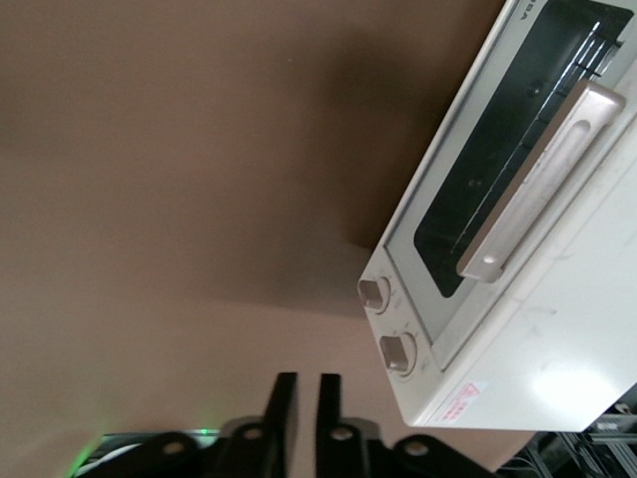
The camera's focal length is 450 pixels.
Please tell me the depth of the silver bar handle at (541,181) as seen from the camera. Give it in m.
0.250 meters or so.
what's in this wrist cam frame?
A white toaster oven sits at an angle on a plain brownish surface, with the gripper's black fingers at the bottom edge and some clutter in the lower right corner.
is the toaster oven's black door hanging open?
No, the oven door is closed, and it's a dark window in a white frame rather than all black.
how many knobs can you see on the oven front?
There are two knobs on the oven front.
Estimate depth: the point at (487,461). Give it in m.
Estimated at 0.873 meters.
